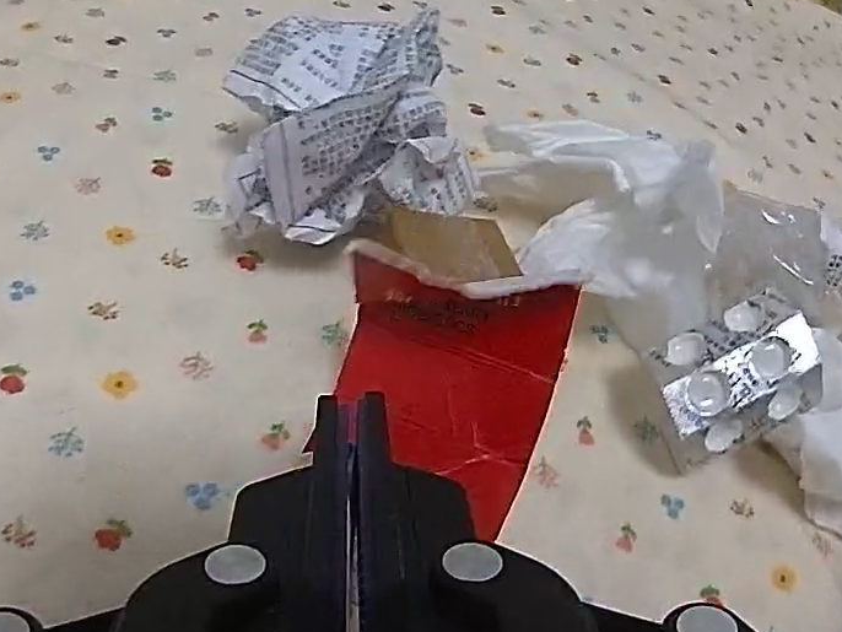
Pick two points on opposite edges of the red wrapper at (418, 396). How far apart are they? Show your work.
Physical size ~ 4.7 cm
Edge pixels: (336, 384), (545, 415)
Apparent size = sqrt((545 - 336)**2 + (415 - 384)**2) = 211 px
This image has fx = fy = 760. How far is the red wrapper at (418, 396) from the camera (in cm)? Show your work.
Distance from the camera = focal length * physical size / apparent size = 760 * 4.7 / 211 = 16.9 cm
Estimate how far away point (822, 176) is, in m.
0.315
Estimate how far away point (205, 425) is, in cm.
17.0
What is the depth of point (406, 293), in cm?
16.7
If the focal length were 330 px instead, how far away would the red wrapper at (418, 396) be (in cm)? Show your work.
Distance from the camera = focal length * physical size / apparent size = 330 * 4.7 / 211 = 7.4 cm
